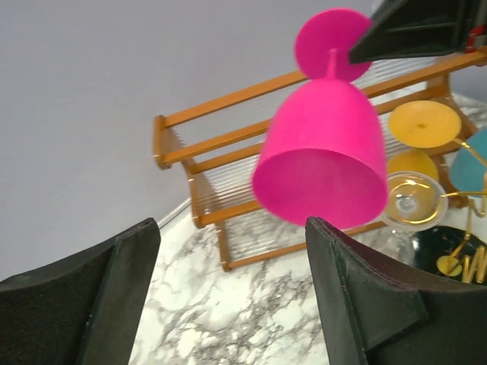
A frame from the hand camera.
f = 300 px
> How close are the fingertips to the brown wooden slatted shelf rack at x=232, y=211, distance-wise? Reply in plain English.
The Euclidean distance from the gripper fingertips to the brown wooden slatted shelf rack is 38.3 centimeters.
